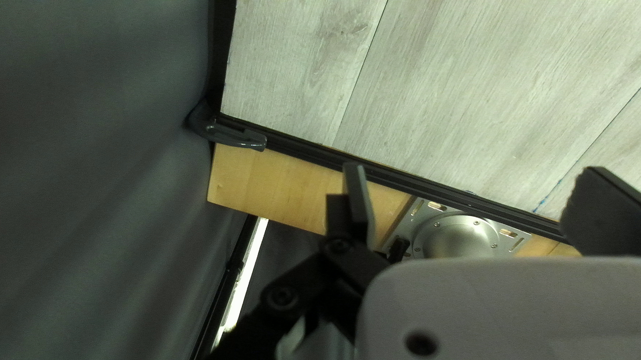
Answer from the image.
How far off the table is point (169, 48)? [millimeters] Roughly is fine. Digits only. 76
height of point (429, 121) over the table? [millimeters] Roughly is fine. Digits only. 0
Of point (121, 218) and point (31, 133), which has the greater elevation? point (31, 133)
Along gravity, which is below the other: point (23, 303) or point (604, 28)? point (604, 28)
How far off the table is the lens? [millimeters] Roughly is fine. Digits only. 434
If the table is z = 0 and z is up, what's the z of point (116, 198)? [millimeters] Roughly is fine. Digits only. 194
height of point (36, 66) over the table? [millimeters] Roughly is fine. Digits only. 234
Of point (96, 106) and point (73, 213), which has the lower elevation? point (96, 106)
